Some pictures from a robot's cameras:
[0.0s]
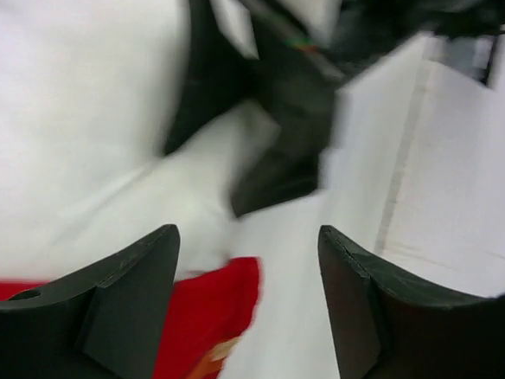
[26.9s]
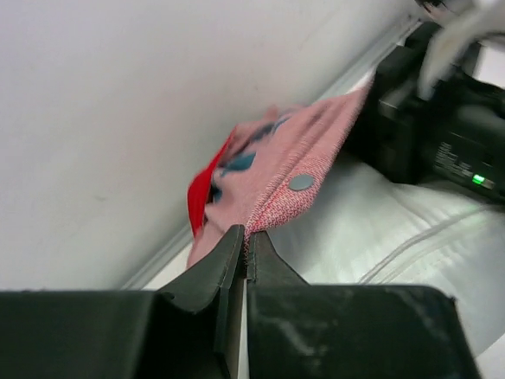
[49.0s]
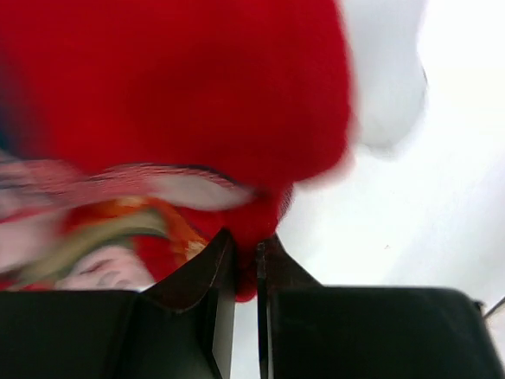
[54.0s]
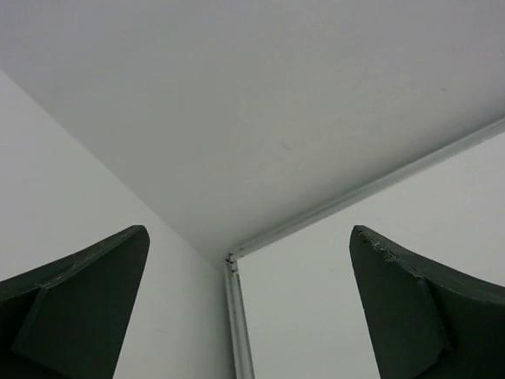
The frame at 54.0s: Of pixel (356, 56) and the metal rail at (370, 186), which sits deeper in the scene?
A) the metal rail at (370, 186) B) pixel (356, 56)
A) the metal rail at (370, 186)
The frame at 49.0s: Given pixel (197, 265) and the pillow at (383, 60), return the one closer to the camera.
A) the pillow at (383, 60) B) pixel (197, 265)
B) pixel (197, 265)
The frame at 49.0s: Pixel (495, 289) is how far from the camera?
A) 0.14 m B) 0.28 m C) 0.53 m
B) 0.28 m
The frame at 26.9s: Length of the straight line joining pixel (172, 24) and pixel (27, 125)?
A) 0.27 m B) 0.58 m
A) 0.27 m
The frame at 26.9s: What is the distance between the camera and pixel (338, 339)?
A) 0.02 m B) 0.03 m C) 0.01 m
B) 0.03 m
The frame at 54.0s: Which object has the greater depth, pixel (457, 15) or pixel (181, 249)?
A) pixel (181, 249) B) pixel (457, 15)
A) pixel (181, 249)
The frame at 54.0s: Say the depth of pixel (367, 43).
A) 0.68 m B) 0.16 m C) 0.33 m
A) 0.68 m
